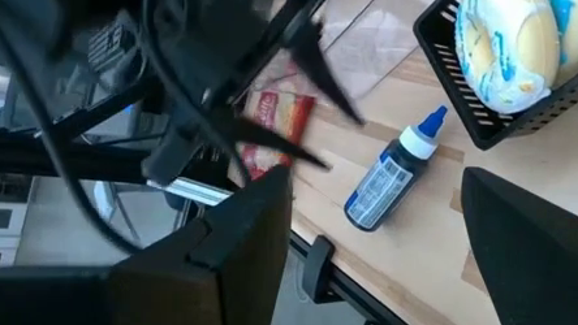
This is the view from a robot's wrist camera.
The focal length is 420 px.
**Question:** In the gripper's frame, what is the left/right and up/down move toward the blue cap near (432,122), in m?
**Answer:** right: 0.062 m, down: 0.068 m

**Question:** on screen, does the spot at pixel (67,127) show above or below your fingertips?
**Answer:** above

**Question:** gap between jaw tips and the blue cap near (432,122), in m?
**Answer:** 0.230 m

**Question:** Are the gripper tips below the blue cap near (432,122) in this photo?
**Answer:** yes

